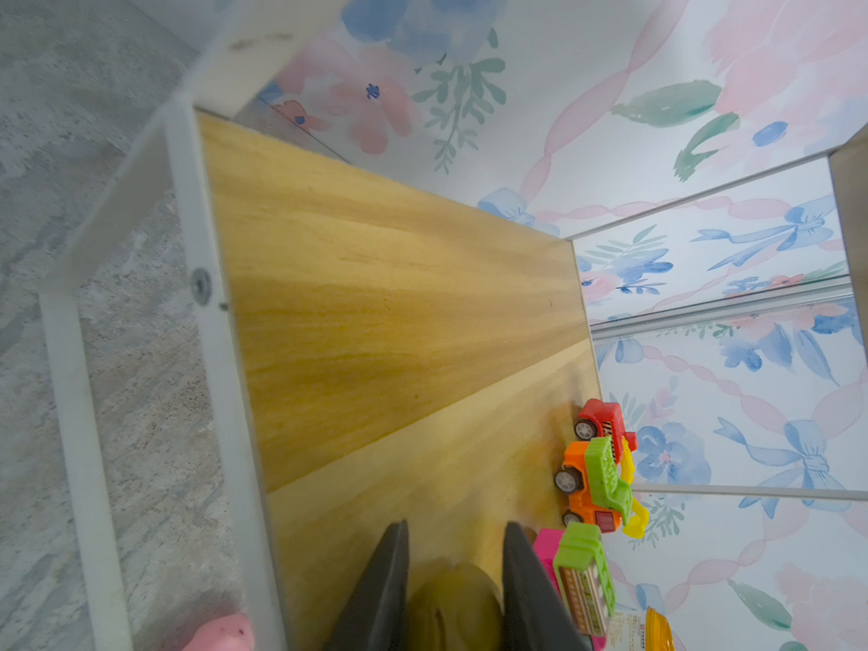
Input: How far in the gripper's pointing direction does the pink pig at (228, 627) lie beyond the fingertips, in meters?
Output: 0.043 meters.
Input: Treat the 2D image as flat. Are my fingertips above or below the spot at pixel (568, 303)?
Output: Below.
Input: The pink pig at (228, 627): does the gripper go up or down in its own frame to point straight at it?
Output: Down.
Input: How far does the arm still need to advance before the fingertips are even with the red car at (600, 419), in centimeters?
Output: 12.5 centimeters.
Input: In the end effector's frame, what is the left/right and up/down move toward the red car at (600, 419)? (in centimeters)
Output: Right: 9.8 centimeters, then down: 6.4 centimeters.
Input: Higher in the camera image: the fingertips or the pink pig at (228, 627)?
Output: The fingertips.
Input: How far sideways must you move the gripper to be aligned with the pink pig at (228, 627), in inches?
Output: Left: 4.5 inches.
